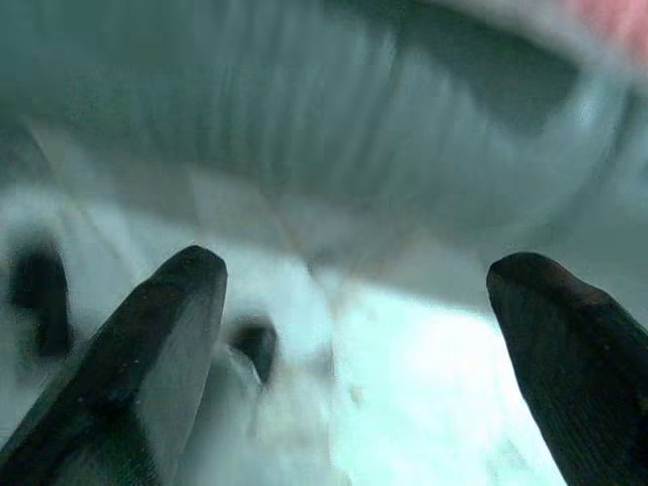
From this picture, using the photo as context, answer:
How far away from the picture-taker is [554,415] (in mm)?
76

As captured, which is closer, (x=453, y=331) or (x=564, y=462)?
(x=564, y=462)

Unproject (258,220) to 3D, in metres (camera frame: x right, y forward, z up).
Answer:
(-0.107, 0.656, 0.029)

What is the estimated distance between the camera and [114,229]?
0.635 m

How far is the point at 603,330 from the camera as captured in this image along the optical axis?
0.066m

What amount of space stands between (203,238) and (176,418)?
0.596 metres

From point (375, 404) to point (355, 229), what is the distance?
0.282m

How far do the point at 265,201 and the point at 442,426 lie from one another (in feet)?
1.515

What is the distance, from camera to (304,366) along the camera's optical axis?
0.642 m

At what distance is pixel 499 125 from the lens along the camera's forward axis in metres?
0.202

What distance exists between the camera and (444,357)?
66.7cm

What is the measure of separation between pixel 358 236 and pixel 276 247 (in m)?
0.135

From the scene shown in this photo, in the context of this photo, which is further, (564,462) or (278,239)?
(278,239)

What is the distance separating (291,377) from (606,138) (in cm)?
54.0

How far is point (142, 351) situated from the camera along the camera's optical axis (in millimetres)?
60

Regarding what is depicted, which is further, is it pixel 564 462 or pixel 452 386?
pixel 452 386

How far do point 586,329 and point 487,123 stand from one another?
0.156 metres

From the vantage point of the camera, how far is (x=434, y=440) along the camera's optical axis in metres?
0.654

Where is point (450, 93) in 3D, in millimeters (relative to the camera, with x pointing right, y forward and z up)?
(59, 194, 69)

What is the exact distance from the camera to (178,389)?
2.83 inches

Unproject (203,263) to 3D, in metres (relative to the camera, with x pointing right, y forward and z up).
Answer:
(-0.028, 0.095, -0.006)
